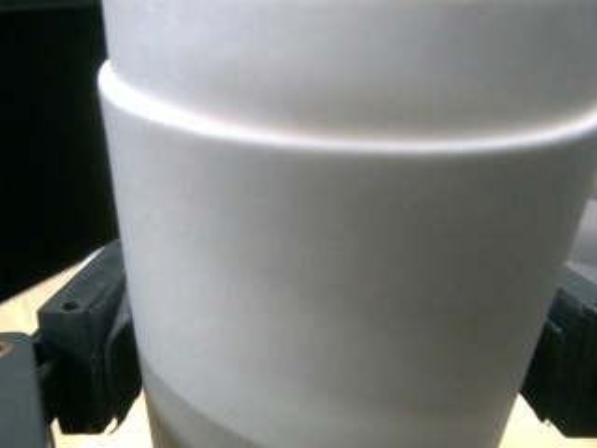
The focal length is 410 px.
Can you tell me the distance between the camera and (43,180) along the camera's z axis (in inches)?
27.60

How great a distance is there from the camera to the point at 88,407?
6.8 centimetres

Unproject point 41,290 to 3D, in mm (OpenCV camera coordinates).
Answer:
(-387, 100, 588)

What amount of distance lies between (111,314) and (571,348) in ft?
0.260

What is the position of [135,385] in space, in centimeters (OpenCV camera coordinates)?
(-3.1, 3.1, 7.5)

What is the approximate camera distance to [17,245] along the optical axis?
667 mm

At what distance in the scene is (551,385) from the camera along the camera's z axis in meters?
0.074

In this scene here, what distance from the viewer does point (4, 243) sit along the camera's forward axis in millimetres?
646

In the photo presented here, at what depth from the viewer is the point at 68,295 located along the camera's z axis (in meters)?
0.068

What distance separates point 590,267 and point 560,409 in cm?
191.3

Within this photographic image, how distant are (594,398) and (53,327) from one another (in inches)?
3.62

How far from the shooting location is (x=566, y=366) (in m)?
0.072

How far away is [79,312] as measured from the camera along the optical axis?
0.208 ft

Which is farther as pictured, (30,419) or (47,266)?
(47,266)

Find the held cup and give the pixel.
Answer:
(357, 280)

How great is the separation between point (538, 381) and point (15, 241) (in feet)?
2.585
